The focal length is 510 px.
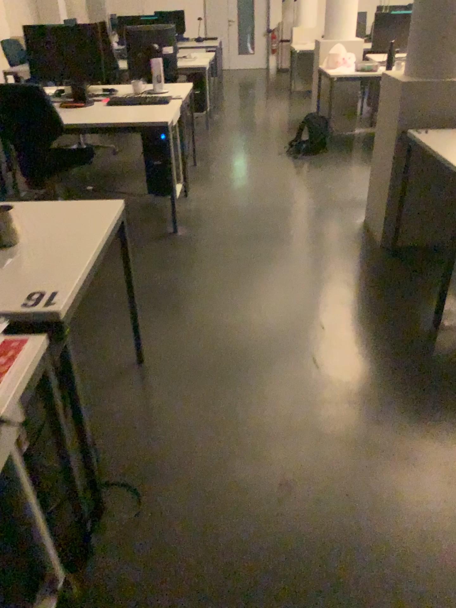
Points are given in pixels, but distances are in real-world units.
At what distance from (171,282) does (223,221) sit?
972 mm

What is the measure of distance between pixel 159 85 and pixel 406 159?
2.06 metres

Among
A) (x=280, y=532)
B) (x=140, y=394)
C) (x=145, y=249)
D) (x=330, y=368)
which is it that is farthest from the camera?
(x=145, y=249)

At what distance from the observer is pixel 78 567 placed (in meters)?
1.42

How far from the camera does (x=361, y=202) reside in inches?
156

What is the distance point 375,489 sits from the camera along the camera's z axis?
162 centimetres

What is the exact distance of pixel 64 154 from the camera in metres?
3.44

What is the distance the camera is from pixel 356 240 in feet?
10.9

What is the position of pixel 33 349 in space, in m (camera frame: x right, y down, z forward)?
(-0.40, 0.11, 1.06)

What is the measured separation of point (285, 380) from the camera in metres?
2.10

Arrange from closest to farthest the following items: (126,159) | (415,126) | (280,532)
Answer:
(280,532) < (415,126) < (126,159)

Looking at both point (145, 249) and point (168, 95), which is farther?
point (168, 95)

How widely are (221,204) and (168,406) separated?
2285 millimetres

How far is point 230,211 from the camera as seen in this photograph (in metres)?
3.81

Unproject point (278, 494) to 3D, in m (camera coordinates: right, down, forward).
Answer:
(0.16, 0.62, 1.61)

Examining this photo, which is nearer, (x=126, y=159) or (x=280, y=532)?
(x=280, y=532)

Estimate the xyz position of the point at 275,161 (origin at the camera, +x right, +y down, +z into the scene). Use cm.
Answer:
(47, -131, 489)

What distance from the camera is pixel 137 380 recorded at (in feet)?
6.93

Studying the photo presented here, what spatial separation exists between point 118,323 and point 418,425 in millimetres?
1436

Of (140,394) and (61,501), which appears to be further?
(140,394)

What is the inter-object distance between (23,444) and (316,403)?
3.90 ft

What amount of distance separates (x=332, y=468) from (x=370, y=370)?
1.88ft

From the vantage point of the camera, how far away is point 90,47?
374 cm
